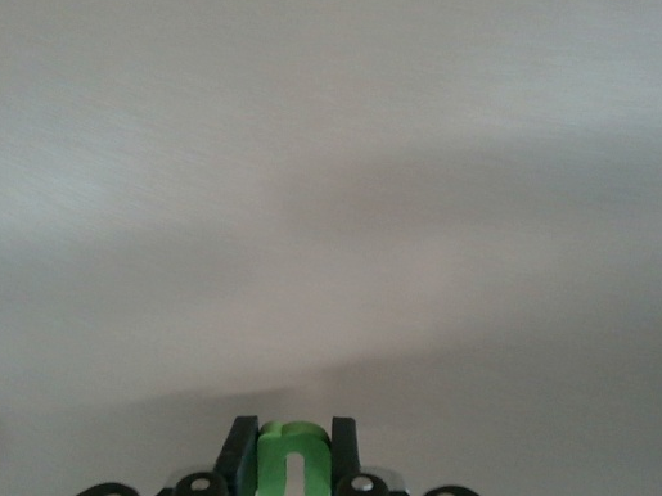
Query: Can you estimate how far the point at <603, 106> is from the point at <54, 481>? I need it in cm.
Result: They're about 26.2 centimeters apart.
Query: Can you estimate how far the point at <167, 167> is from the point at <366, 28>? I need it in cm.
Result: They're about 8.7 centimeters apart.
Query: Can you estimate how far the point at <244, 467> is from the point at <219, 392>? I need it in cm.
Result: They're about 6.9 centimeters apart.
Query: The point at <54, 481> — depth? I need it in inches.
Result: The point at <54, 481> sits about 8.0 inches away.
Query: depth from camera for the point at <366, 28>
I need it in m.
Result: Somewhere near 0.178 meters.
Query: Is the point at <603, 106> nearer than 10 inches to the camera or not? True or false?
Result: true
